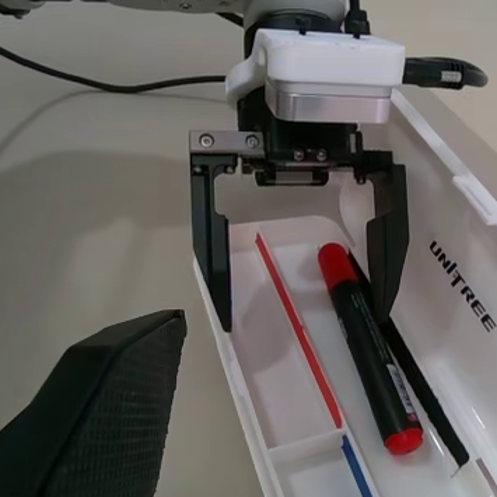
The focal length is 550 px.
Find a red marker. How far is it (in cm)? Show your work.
Location: (367, 347)
Edges: (352, 355), (386, 342)
Apparent size = sqrt((386 - 352)**2 + (355 - 342)**2) = 36 px
Actual size ~ 1.8 cm
Distance from the camera = focal length * actual size / apparent size = 550 * 1.8 / 36 = 27.5 cm
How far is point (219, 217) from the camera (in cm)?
24.4
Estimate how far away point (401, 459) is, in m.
0.25
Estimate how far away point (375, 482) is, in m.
0.24
